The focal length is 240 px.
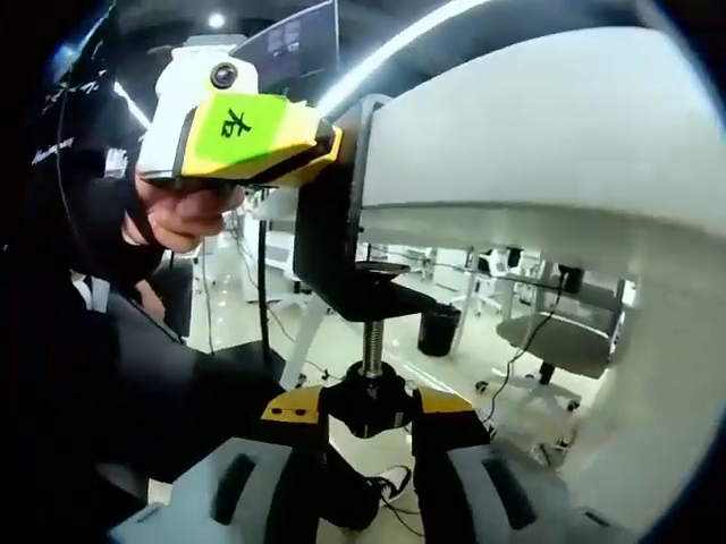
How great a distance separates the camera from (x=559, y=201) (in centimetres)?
1.8

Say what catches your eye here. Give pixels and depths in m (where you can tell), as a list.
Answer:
- black bin [437,329]: 1.293 m
- black C-shaped clamp fixture [329,239]: 0.059 m
- office chair [567,341]
- white desk [511,135]: 0.021 m
- black knob [370,428]: 0.083 m

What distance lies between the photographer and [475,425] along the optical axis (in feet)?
0.21

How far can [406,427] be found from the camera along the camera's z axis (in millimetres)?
757

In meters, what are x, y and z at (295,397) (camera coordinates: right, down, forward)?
(-0.031, 0.050, 0.084)

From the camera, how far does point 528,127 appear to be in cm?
1.9

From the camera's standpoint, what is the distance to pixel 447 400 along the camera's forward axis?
82mm

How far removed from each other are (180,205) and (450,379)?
1.24 m

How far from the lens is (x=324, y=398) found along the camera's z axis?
88mm

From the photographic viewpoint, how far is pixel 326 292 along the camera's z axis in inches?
2.44

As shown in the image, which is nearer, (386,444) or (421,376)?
(386,444)

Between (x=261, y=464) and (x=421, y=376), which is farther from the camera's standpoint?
(x=421, y=376)

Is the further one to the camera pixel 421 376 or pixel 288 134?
pixel 421 376

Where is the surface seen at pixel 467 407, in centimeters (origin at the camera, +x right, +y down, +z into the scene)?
(3.6, 5.1, 7.6)

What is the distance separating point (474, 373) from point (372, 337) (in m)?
1.28

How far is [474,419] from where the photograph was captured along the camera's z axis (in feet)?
0.22

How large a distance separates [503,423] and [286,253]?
1425 millimetres

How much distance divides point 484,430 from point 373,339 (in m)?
0.05
